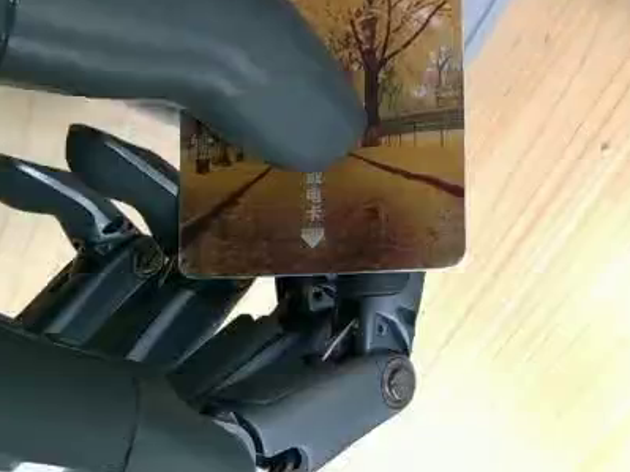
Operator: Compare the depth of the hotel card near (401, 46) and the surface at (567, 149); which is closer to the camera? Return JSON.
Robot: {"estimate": "hotel card near (401, 46)"}
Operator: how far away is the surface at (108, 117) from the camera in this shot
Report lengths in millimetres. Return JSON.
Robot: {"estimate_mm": 230}
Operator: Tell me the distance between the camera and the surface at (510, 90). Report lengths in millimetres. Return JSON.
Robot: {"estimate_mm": 241}
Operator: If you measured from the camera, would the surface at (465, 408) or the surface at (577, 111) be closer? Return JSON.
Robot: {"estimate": "surface at (577, 111)"}
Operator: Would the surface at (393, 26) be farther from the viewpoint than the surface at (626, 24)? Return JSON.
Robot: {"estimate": false}
